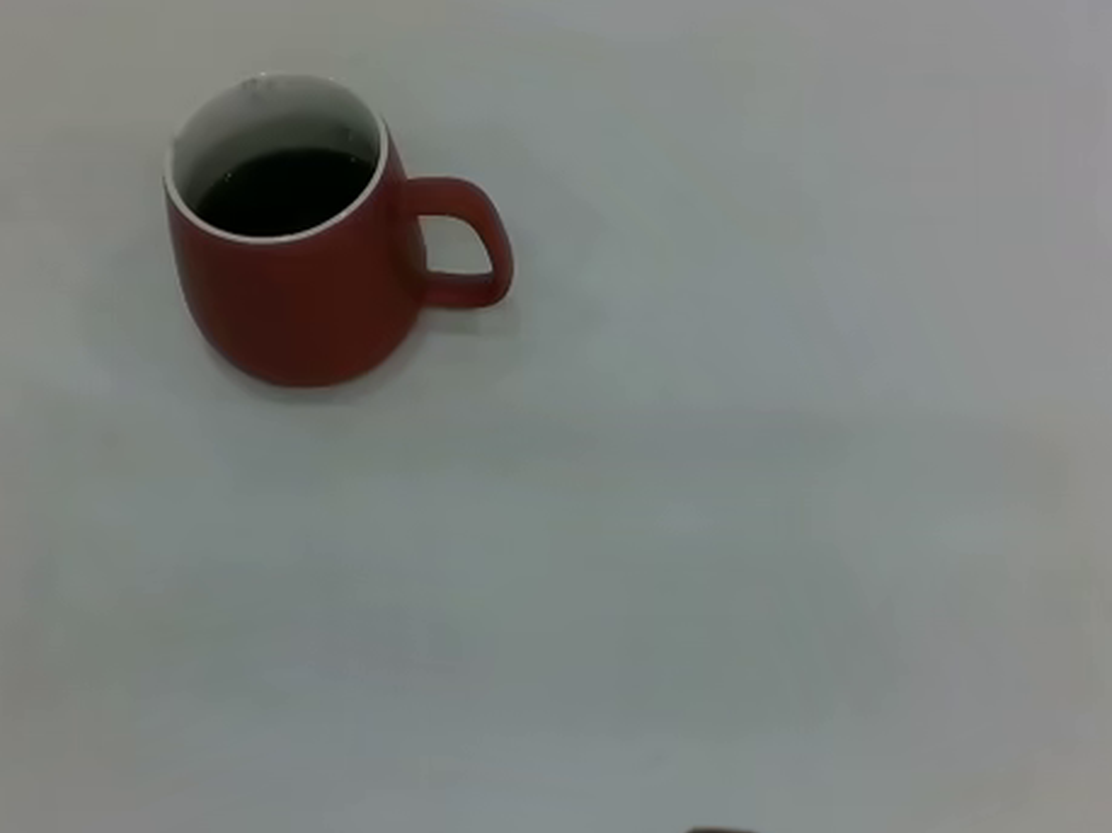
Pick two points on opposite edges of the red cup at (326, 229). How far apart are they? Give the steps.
Actual size ≈ 11.1 cm
Opposite edges: (246, 80), (391, 351)
Size in the image = √((391 - 246)² + (351 - 80)²) = 307 px
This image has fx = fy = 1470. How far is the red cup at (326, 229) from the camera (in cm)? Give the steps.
Distance = focal length × actual size / size in the image = 1470 × 11.1 / 307 = 53.1 cm
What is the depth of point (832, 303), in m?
0.580
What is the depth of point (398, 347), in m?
0.574
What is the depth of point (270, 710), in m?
0.506
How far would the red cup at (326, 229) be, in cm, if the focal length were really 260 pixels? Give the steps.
Distance = focal length × actual size / size in the image = 260 × 11.1 / 307 = 9.4 cm
